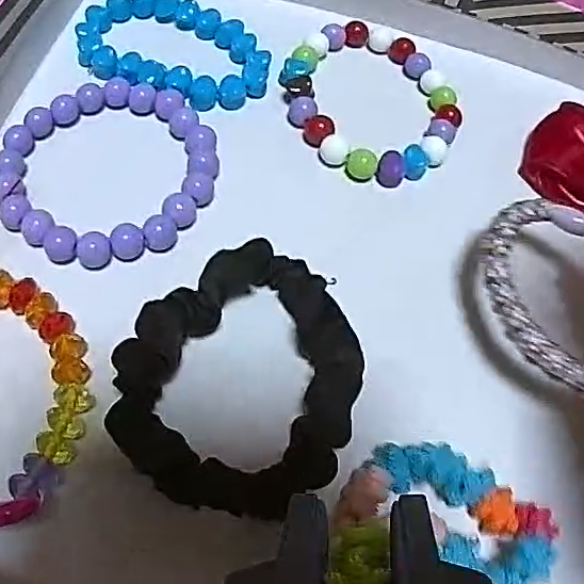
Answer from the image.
Pulling a string tight with the red bow as the anchor and the black scrunchie as the far end, which way does it stretch in the image, left or right? left
If the red bow slides right in the image, does the sideways gap between it and the black scrunchie get smaller? no
Turn the image a quarter turn counterclockwise. Which of the red bow or the black scrunchie would then be further right? the black scrunchie
